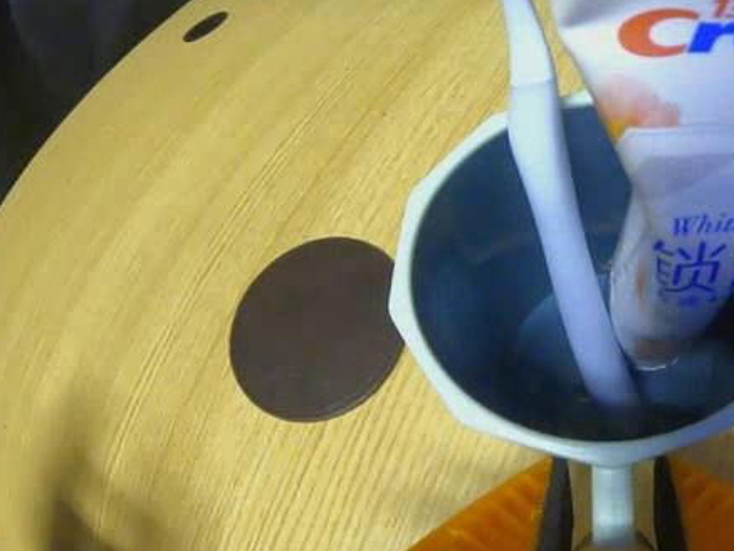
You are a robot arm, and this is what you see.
Q: Which is more close to camera, the dark round coaster located at (313, 328) or the spot at pixel (202, 148)?
A: The dark round coaster located at (313, 328)
Q: quick check: the toothbrush located at (553, 170) or the spot at pixel (188, 141) closer to cam?
A: The toothbrush located at (553, 170)
Q: Between the spot at pixel (193, 83) and the spot at pixel (351, 177), which is at greater depth?
A: The spot at pixel (193, 83)
Q: The spot at pixel (234, 276) — depth? Measure in cm.
A: ~27.8 centimeters
